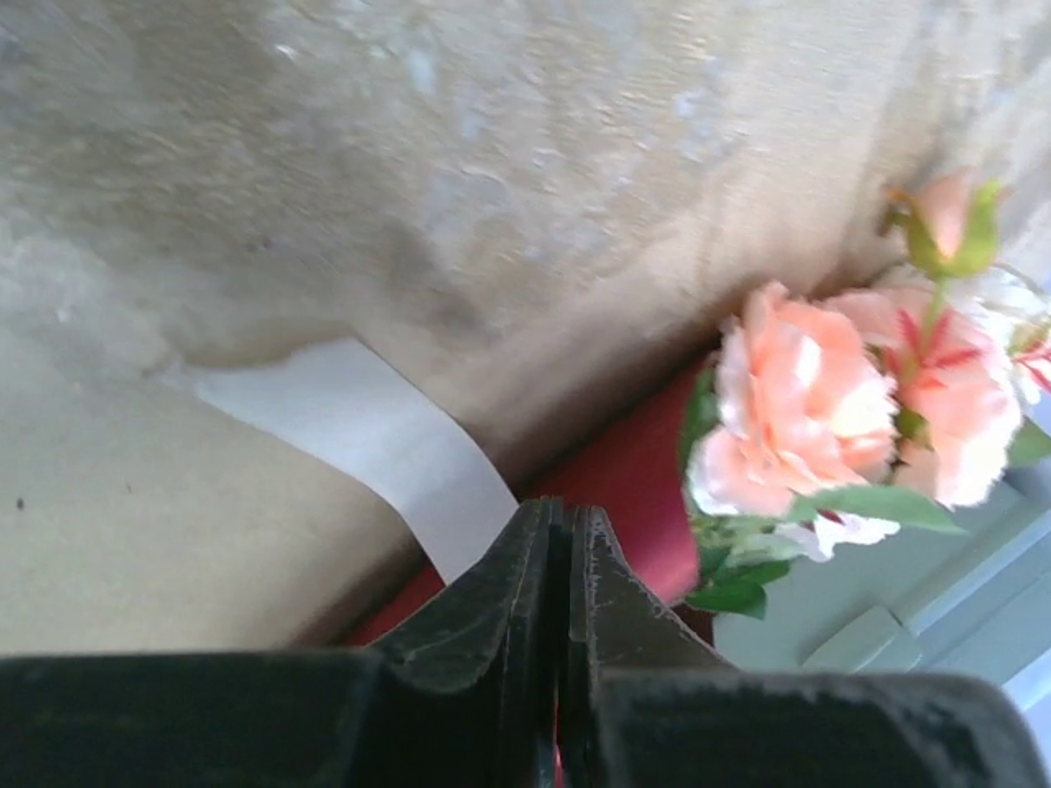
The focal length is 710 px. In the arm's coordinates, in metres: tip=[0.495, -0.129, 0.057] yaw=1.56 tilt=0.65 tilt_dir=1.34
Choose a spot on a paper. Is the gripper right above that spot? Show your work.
Paper: pixel (329, 401)
Spot straight below the gripper: (471, 390)
Gap right in the picture ≈ -0.029 m
Gap up in the picture ≈ 0.020 m
Picture right, in the arm's axes = (cos(yaw), sin(yaw)) = (cos(1.56), sin(1.56)) = (0.011, 1.000)
Picture up, in the arm's axes = (-sin(yaw), cos(yaw)) = (-1.000, 0.011)
Move = gap right × picture right + gap up × picture up = -0.029 × (0.011, 1.000) + 0.020 × (-1.000, 0.011) = (-0.020, -0.029) m
Target = tip + move = (0.495, -0.129) + (-0.020, -0.029) = (0.475, -0.158) m
Distance to move = √((-0.020)² + (-0.029)²) = 0.035 m
Lined up (within 0.02 m)? 0.035 ≥ 0.02, so no
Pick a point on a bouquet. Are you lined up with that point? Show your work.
Bouquet: pixel (856, 430)
Spot straight below the gripper: (471, 390)
Gap right in the picture ≈ 0.085 m
Gap up in the picture ≈ -0.028 m
Picture right, in the arm's axes = (cos(yaw), sin(yaw)) = (cos(1.56), sin(1.56)) = (0.011, 1.000)
Picture up, in the arm's axes = (-sin(yaw), cos(yaw)) = (-1.000, 0.011)
Move = gap right × picture right + gap up × picture up = 0.085 × (0.011, 1.000) + (-0.028) × (-1.000, 0.011) = (0.029, 0.085) m
Target = tip + move = (0.495, -0.129) + (0.029, 0.085) = (0.524, -0.044) m
Distance to move = √(0.029² + 0.085²) = 0.090 m
Lined up (within 0.02 m)? 0.090 ≥ 0.02, so no
